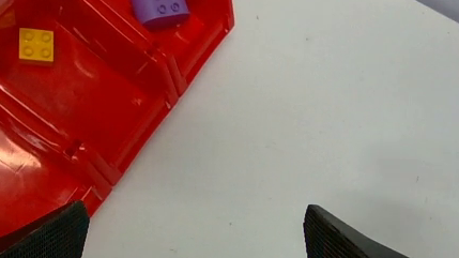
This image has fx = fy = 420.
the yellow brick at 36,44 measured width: 3.0 centimeters.
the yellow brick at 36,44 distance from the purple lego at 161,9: 13.2 centimeters.
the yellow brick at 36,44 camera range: 40.8 centimeters.
